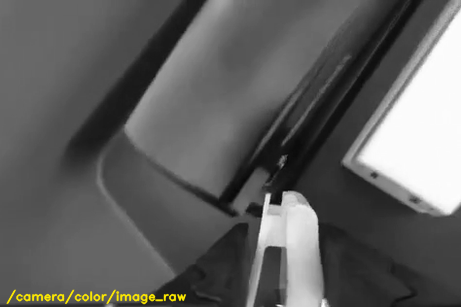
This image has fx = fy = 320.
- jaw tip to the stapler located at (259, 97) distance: 59 mm
